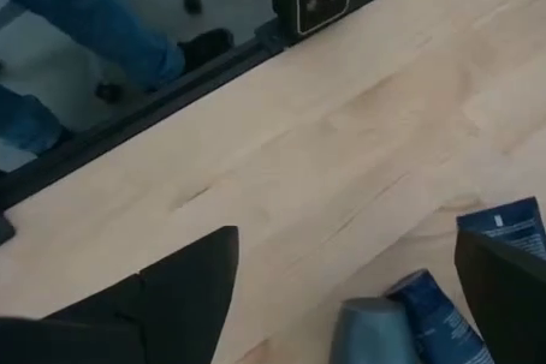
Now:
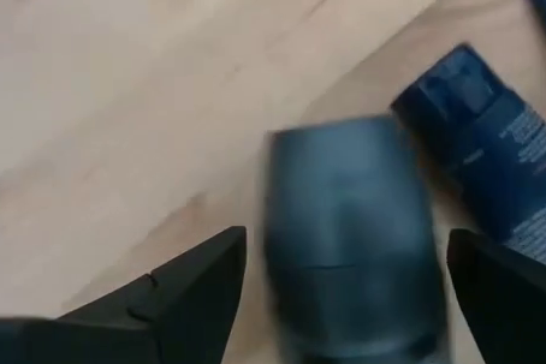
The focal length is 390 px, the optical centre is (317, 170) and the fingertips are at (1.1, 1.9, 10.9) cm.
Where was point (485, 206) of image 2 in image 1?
[434, 359]
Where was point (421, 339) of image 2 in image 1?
out of view
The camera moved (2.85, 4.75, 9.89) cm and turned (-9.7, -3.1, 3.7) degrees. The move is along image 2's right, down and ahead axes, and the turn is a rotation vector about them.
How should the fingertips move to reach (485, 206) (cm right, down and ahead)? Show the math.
Match in image 1: (434, 359)
Lens distortion: small
With the camera's turn undone = (434, 359) rotated by (9.7, 3.1, -3.7) degrees = (459, 278)
Disparity in y = 278 - 206 = 72 px
Pixels from centre = 278 - 170 = 108 px
Depth = (focal length * move down - pixels from centre * move ahead) / disparity = (390 * 4.75 - 108 * 9.89) / 72 = (1852.5 - 1068.12) / 72 = 784.38 / 72 = 10.9 cm
Right of the camera = (x - centre x) * depth / focal length = (485 - 317) * 10.9 / 390 = 4.7 cm
Down from the camera = (y - centre y) * depth / focal length = (206 - 170) * 10.9 / 390 = 1.0 cm
From the fingertips = (right, down, depth) - fingertips = (4.7, 1.0, 10.9) - (1.1, 1.9, 10.9) = (3.6, -0.9, 0.0) cm
If I closed now, would that point be between the fingertips? maybe
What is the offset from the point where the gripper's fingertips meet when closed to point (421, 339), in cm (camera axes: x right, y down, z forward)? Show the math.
Match in image 1: out of view, so can't triangulate
Estimated depth: about 8.9 cm
Right of the camera = (x - centre x) * depth / focal length = (421 - 317) * 8.9 / 390 = 2.4 cm
Down from the camera = (y - centre y) * depth / focal length = (339 - 170) * 8.9 / 390 = 3.9 cm
From the fingertips = (right, down, depth) - fingertips = (2.4, 3.9, 8.9) - (1.1, 1.9, 10.9) = (1.3, 2.0, -2.0) cm
If I closed now, would that point be between the fingertips? maybe
